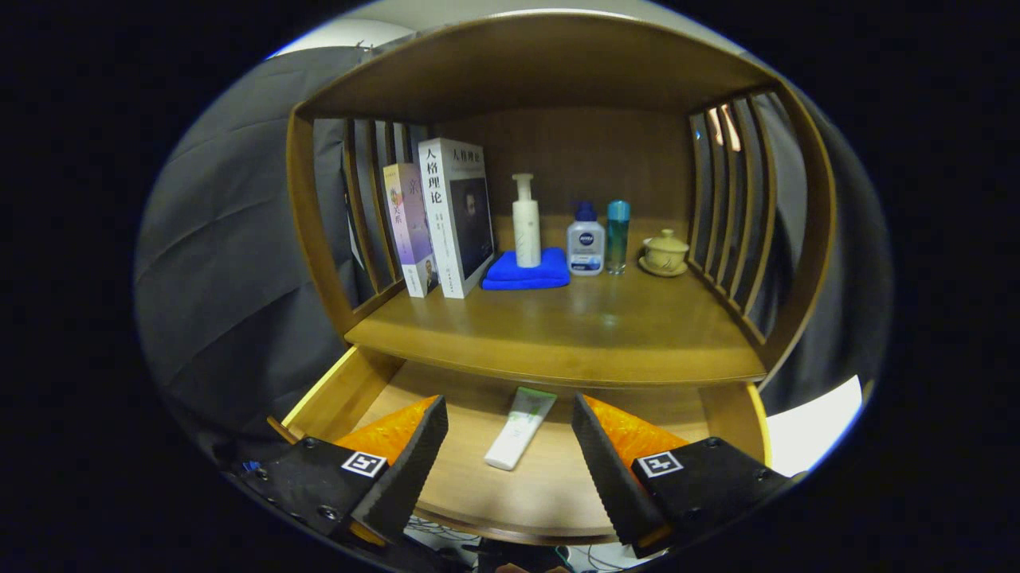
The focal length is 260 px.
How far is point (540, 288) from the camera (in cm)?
39.7
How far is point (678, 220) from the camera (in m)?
0.422
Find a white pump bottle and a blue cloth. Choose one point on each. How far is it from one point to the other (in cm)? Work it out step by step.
White pump bottle: at (526, 205), depth ≈ 39.9 cm
Blue cloth: at (508, 277), depth ≈ 40.1 cm
Difference across the image ≈ 13.8 cm
Depth difference = 40.1 − 39.9 = 0.2 cm
Distance = √(difference across the image² + depth difference²) = √(13.8² + 0.2²) = 13.8 cm
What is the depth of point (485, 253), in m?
0.467
